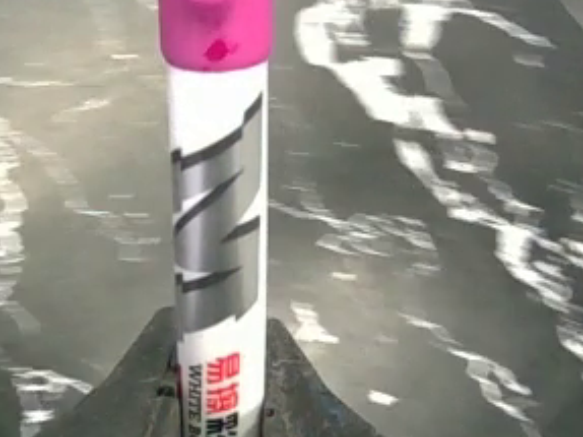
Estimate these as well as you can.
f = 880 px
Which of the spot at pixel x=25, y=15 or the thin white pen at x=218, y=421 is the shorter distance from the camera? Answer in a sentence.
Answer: The thin white pen at x=218, y=421 is closest.
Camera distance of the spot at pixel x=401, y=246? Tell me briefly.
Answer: 303 mm from the camera.
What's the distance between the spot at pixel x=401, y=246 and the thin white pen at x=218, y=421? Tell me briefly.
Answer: Estimated: 210 mm.
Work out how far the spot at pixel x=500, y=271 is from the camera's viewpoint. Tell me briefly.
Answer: Roughly 315 mm from the viewpoint.
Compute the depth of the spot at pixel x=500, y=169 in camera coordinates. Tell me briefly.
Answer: 318 mm or so.
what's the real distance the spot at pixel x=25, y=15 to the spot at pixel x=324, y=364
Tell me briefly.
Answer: About 147 mm apart.
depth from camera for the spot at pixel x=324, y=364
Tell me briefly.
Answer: 291 mm from the camera.
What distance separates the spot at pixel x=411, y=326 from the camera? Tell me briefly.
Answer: Looks like 302 mm.
